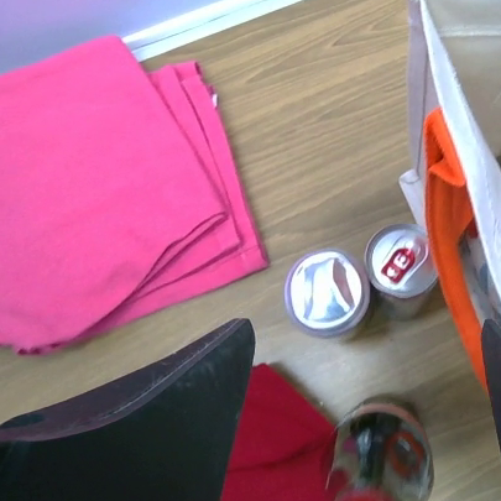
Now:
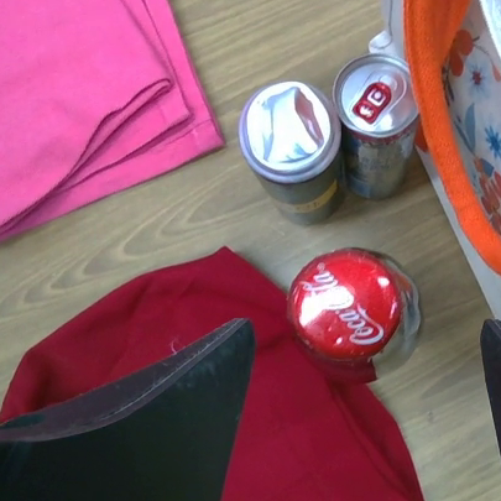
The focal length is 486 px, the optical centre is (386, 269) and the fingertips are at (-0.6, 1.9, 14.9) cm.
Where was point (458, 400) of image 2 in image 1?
out of view
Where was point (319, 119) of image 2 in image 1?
[352, 285]
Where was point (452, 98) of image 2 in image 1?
[469, 254]
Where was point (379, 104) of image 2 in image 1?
[403, 267]
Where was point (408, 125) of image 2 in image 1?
[428, 286]
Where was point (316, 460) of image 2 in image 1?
out of view
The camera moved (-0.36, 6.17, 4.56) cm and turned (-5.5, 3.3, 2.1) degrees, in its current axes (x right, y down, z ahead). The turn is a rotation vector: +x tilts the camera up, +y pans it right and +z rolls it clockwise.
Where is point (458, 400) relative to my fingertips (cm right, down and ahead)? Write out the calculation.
In image 1: out of view, so can't triangulate
Depth by eye ≈ 38.9 cm
Right of the camera = (x − centre x) × depth / focal length = (458 − 386) × 38.9 / 486 = 5.8 cm
Down from the camera = (y − centre y) × depth / focal length = (400 − 269) × 38.9 / 486 = 10.5 cm
Offset = (right, down, depth) − fingertips = (5.8, 10.5, 38.9) − (-0.6, 1.9, 14.9) = (6.4, 8.6, 24.0) cm
Is that point where the fingertips would close? no
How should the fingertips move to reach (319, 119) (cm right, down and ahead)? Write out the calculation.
In image 1: (352, 285)
Lens distortion: small
Without the rotation = (352, 285) rotated by (5.5, -3.3, -2.1) degrees = (323, 240)
Disparity in y = 240 − 119 = 121 px
Pixels from centre = 240 − 269 = -29 px
Depth = (focal length × move down − pixels from centre × move ahead) / disparity = (486 × 6.17 − (-29) × 4.56) / 121 = (2998.62 − (-132.24)) / 121 = 3130.86 / 121 = 25.9 cm
Right of the camera = (x − centre x) × depth / focal length = (319 − 386) × 25.9 / 486 = -3.6 cm
Down from the camera = (y − centre y) × depth / focal length = (119 − 269) × 25.9 / 486 = -8.0 cm
Offset = (right, down, depth) − fingertips = (-3.6, -8.0, 25.9) − (-0.6, 1.9, 14.9) = (-3.0, -9.9, 11.0) cm
Is that point where the fingertips would close? no
